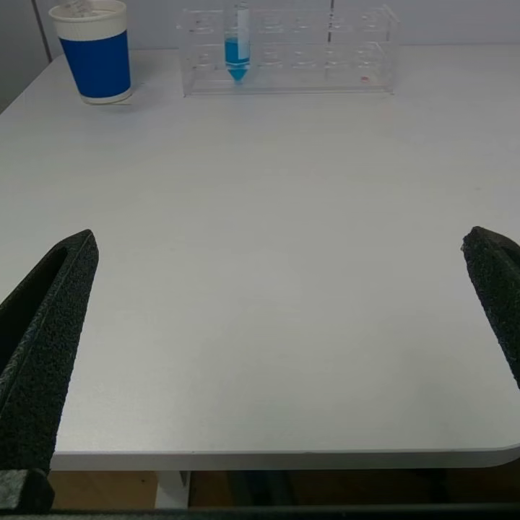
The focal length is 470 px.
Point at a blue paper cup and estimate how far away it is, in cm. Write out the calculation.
Location: (92, 35)
Edge pixels: (65, 53), (127, 49)
Apparent size = sqrt((127 - 65)**2 + (53 - 49)**2) = 62 px
True size ~ 6.5 cm
Distance = focal length * true size / apparent size = 470 * 6.5 / 62 = 49.3 cm
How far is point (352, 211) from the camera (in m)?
0.358
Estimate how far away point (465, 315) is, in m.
0.277
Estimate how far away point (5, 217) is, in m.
0.366
